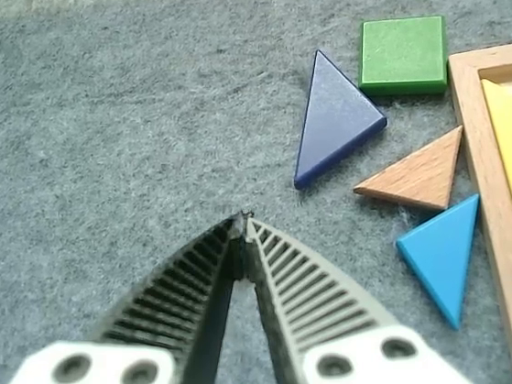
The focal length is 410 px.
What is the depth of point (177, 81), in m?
0.212
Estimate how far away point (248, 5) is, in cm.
21.8
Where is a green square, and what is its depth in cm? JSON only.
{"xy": [403, 54], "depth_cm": 17.3}
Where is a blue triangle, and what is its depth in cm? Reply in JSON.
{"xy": [343, 118], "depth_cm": 17.0}
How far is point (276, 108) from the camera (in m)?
0.191
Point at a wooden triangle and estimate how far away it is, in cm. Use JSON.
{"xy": [418, 181], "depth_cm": 15.2}
